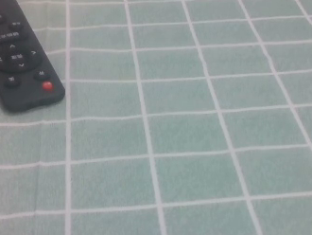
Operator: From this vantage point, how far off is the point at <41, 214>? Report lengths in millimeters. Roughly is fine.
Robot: 310
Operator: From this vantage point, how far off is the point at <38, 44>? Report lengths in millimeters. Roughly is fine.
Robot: 426
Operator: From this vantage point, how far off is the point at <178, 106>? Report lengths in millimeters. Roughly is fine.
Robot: 390
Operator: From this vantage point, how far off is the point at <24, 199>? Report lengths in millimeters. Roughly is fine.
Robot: 319
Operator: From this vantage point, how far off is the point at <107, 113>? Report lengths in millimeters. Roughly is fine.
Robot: 383
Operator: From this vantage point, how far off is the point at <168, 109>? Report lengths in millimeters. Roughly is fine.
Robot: 387
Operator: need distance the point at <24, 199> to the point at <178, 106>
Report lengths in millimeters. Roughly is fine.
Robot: 125
